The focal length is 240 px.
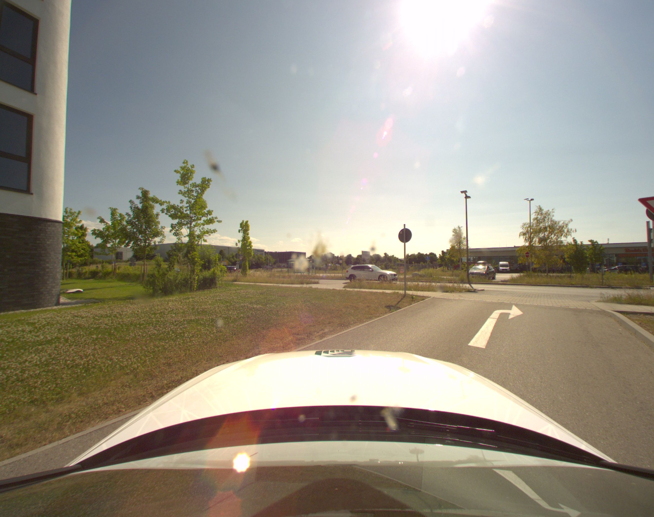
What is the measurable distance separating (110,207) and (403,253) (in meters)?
25.0

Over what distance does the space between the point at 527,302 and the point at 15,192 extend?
16.7 metres

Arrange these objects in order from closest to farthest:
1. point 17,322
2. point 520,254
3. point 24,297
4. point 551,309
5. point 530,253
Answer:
point 17,322 < point 551,309 < point 24,297 < point 530,253 < point 520,254

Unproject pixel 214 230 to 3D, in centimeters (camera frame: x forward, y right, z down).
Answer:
(1464, -698, -159)

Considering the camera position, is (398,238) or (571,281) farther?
(571,281)

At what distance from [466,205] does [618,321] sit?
1592 cm

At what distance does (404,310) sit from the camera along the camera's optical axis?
7217 millimetres

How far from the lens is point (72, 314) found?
20.8 ft

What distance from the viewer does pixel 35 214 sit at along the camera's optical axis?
307 inches

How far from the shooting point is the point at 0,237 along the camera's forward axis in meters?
7.18

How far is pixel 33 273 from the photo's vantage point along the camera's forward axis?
7760 mm

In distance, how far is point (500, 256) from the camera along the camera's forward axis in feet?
219

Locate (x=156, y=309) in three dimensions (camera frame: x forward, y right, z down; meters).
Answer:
(7.01, -5.02, 1.47)

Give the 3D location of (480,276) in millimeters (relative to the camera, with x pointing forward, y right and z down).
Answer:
(19326, 11732, 1488)

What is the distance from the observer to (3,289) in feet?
23.7

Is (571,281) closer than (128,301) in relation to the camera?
No

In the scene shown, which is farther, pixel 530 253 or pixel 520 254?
pixel 520 254

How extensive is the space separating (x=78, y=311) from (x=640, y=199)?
1502 cm

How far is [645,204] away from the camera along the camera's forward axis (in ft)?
19.8

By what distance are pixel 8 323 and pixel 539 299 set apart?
51.4ft

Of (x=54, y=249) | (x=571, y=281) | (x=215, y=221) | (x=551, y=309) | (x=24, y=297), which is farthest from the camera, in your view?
(x=571, y=281)

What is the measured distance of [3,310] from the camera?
720 centimetres

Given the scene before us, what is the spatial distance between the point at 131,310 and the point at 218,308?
7.65ft
